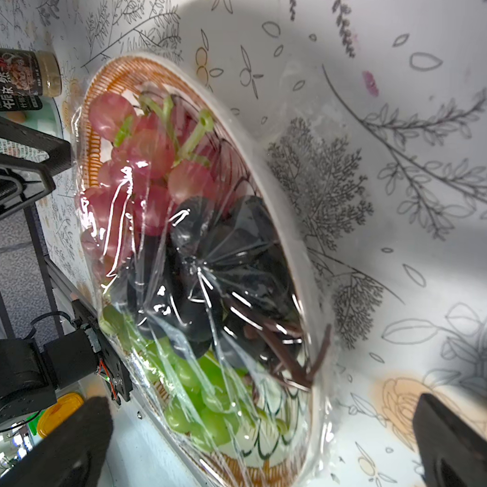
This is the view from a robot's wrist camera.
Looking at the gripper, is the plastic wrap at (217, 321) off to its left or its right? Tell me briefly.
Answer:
Left for the plastic wrap.
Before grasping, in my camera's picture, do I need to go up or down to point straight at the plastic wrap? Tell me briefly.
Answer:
The answer is up.
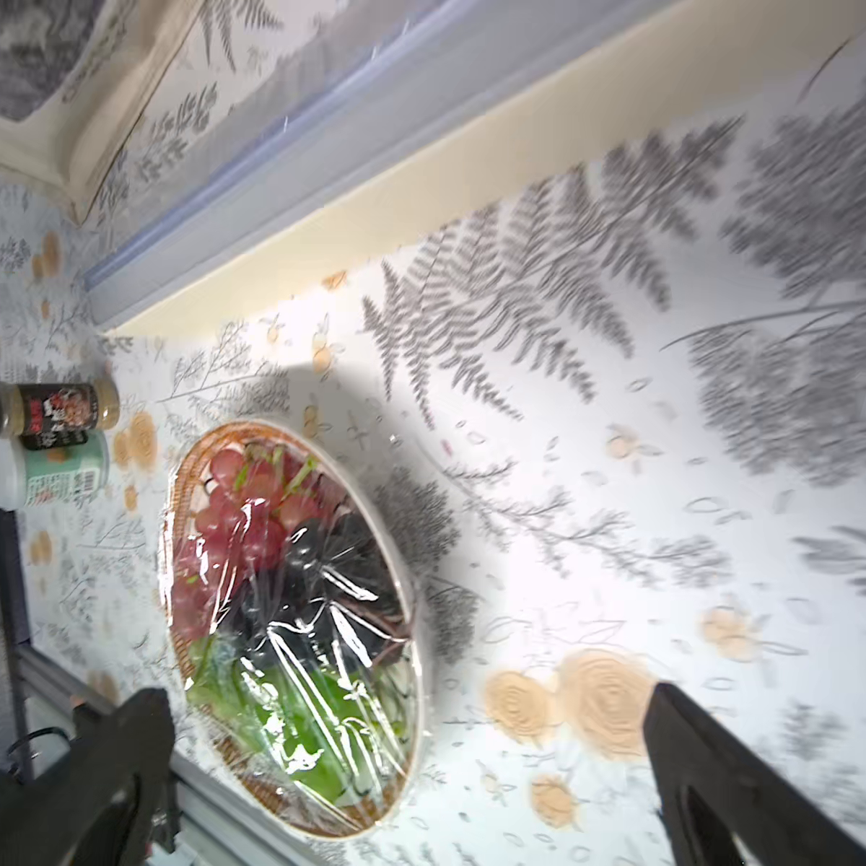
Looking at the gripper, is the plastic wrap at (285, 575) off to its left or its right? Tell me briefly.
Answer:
Left for the plastic wrap.
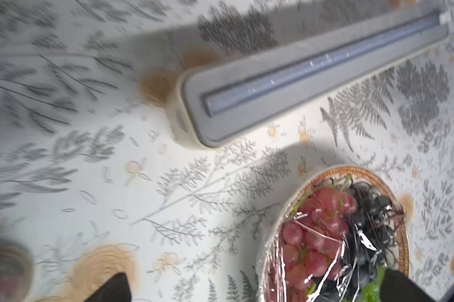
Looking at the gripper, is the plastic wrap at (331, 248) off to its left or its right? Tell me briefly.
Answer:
Right for the plastic wrap at (331, 248).
